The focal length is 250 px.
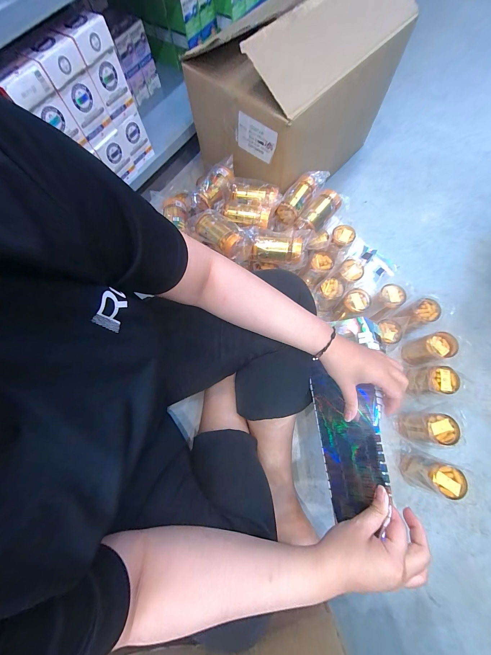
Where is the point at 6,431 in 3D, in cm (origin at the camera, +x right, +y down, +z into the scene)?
(-17.1, 7.4, 17.7)

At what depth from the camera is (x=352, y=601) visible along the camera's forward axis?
47.0 cm

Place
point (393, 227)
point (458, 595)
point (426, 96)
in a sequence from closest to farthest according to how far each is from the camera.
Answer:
point (458, 595)
point (393, 227)
point (426, 96)

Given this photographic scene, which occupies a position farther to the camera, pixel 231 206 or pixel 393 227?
pixel 393 227

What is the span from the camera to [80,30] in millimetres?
414

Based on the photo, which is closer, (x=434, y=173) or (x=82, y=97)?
(x=82, y=97)

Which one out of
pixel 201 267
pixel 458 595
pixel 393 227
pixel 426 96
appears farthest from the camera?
pixel 426 96

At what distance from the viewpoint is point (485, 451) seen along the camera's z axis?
1.740 ft

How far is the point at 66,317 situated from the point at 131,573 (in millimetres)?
288

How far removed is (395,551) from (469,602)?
0.401 metres

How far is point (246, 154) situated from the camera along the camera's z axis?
561mm

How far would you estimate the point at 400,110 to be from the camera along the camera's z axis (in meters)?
0.871

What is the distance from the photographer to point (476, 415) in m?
0.557

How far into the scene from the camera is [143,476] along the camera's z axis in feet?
1.234

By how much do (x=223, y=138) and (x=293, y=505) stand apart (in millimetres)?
799

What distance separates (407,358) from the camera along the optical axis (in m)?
0.572

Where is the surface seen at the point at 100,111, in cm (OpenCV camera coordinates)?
(-29.2, -43.4, 50.0)

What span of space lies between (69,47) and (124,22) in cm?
33.6

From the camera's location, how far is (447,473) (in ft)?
1.422

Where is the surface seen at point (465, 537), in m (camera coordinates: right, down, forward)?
(0.430, 0.408, 0.484)

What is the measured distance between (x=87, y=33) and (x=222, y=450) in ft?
2.454

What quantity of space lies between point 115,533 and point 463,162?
1218mm

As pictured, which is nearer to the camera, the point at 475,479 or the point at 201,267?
the point at 201,267
